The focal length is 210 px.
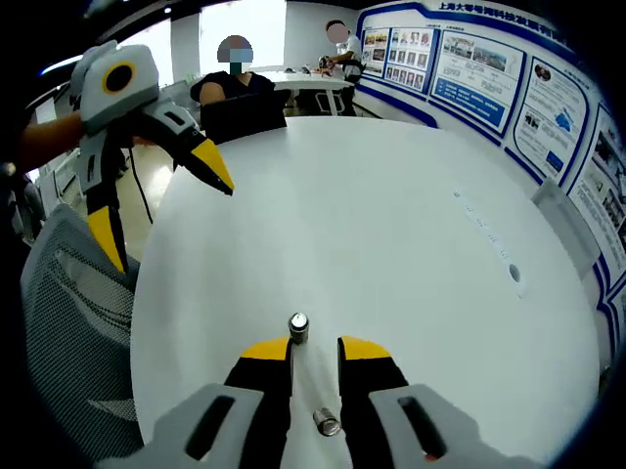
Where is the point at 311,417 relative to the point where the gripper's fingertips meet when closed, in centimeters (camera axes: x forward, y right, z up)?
(0.8, -0.9, -9.5)

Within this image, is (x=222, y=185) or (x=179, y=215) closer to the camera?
(x=222, y=185)

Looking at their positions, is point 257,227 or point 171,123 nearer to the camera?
point 171,123

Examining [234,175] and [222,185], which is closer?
[222,185]

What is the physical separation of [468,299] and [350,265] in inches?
6.84

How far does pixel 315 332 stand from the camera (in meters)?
0.19

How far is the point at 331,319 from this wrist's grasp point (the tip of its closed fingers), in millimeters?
77

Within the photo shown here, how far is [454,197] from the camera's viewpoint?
1.199 ft

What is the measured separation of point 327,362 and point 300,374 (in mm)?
27

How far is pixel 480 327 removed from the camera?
0.19m

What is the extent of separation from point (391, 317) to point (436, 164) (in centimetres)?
45.9

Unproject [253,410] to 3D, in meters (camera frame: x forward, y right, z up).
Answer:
(0.045, -0.019, -0.051)

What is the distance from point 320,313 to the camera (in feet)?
0.67

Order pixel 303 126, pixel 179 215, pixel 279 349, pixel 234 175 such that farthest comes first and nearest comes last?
pixel 303 126, pixel 234 175, pixel 179 215, pixel 279 349

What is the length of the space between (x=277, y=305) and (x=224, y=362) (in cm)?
8.3

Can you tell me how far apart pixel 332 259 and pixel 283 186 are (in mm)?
164

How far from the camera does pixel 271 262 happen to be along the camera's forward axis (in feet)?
0.79

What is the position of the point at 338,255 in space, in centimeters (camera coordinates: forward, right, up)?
(25.2, 2.7, -1.7)

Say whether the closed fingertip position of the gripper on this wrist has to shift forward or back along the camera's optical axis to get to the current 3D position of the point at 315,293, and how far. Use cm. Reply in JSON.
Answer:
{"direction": "forward", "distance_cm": 9.2}

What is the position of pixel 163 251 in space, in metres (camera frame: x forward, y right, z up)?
(0.235, -0.217, -0.014)

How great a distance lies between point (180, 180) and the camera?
346 millimetres

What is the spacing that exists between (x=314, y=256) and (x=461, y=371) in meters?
0.23

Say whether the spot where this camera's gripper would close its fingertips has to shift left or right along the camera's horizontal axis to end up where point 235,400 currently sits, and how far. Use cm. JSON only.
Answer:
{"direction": "left", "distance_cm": 3.1}

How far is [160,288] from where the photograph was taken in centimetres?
19.9

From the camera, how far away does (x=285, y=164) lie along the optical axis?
0.39 metres

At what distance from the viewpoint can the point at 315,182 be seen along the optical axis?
34.8 centimetres

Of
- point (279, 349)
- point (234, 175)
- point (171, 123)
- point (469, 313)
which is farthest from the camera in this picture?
point (234, 175)
